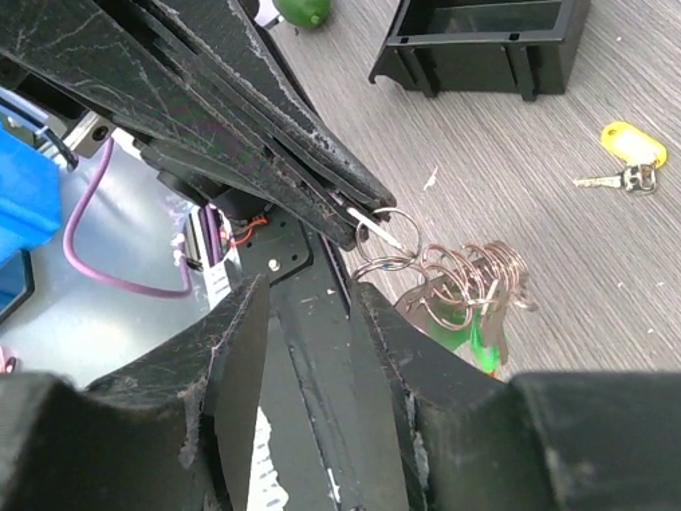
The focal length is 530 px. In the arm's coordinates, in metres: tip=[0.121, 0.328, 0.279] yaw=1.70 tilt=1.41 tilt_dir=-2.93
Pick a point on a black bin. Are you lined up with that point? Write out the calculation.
Black bin: at (492, 11)
Going straight down, the gripper lands at: (497, 426)
Gap right in the image ≈ 0.060 m
Gap up in the image ≈ 0.366 m
Image right, in the arm's axes = (cos(yaw), sin(yaw)) = (cos(1.70), sin(1.70)) = (-0.129, 0.992)
Image up, in the arm's axes = (-sin(yaw), cos(yaw)) = (-0.992, -0.129)
Move = gap right * image right + gap up * image up = 0.060 * (-0.129, 0.992) + 0.366 * (-0.992, -0.129) = (-0.371, 0.012) m
New position = tip + move = (0.121, 0.328) + (-0.371, 0.012) = (-0.250, 0.340) m
Distance to move = sqrt((-0.371)^2 + 0.012^2) = 0.371 m
Lined up (within 0.02 m)? 0.371 >= 0.02, so no
